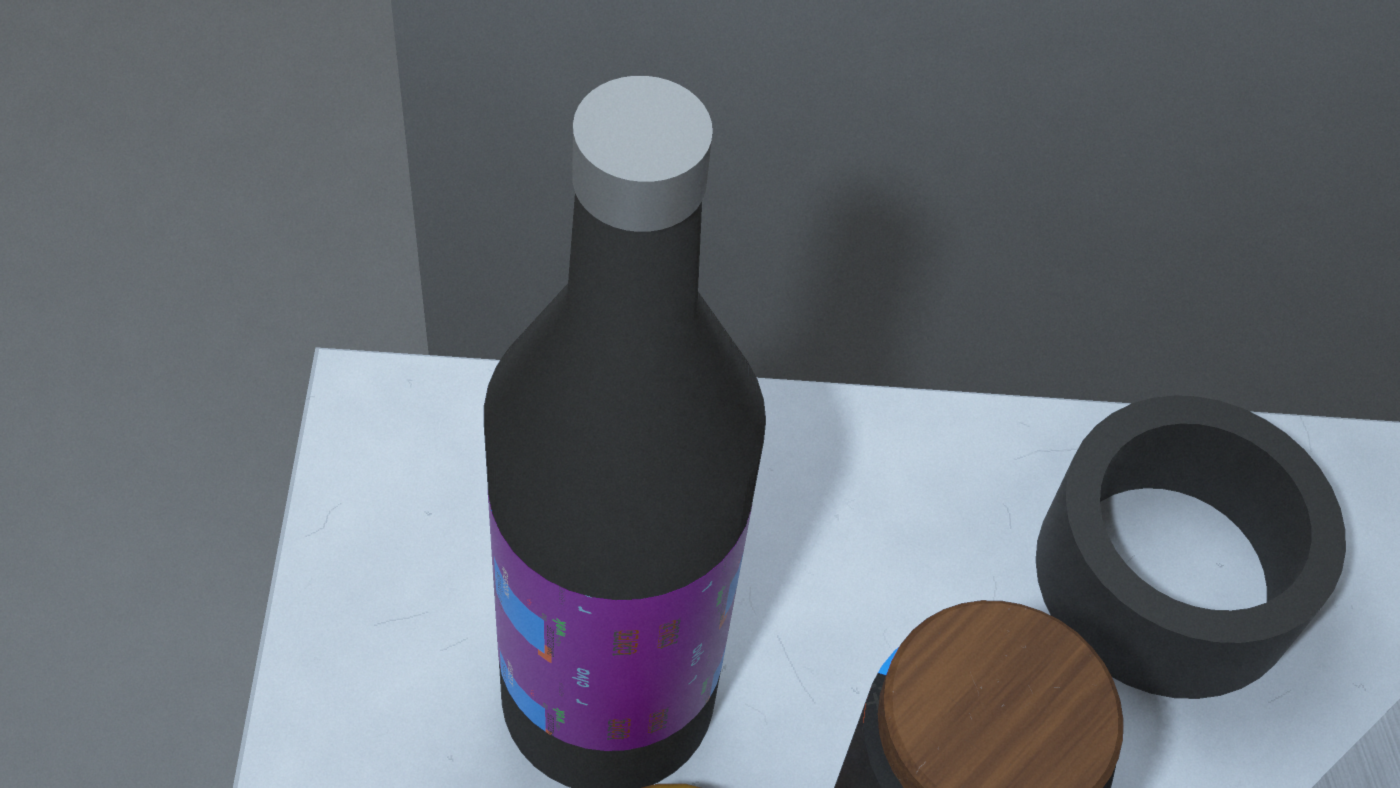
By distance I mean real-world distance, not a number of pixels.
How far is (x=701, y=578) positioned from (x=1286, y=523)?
10.64 inches

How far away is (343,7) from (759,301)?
3.541 ft

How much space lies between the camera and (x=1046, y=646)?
49.4cm

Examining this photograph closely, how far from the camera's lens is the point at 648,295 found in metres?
0.409

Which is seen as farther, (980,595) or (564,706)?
(980,595)

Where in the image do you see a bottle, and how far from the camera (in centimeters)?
(622, 463), 44.6 centimeters

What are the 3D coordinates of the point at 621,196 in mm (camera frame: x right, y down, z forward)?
(-17, -42, 380)

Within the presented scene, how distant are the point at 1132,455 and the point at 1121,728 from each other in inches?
7.95

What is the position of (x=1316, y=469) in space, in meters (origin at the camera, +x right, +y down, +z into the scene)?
(0.225, 0.027, 0.649)

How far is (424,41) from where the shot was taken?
3.065ft

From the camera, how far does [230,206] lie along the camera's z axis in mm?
1860

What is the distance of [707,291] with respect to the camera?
1110mm

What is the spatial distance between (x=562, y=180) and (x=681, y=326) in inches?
24.08

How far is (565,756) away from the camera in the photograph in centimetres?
59.2

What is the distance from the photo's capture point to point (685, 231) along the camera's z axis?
1.305 ft

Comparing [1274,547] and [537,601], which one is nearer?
[537,601]

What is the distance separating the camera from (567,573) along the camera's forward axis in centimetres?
48.1
